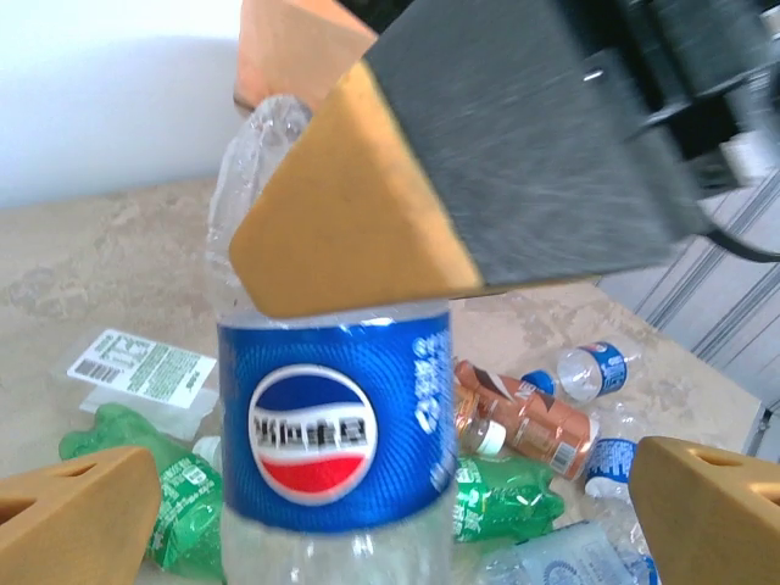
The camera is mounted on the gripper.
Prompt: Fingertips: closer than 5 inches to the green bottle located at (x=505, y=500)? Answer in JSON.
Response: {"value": false}

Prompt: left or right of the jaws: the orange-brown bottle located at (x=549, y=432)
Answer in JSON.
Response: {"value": "right"}

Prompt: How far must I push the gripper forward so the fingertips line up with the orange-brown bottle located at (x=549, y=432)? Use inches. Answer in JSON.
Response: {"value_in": 9.5}

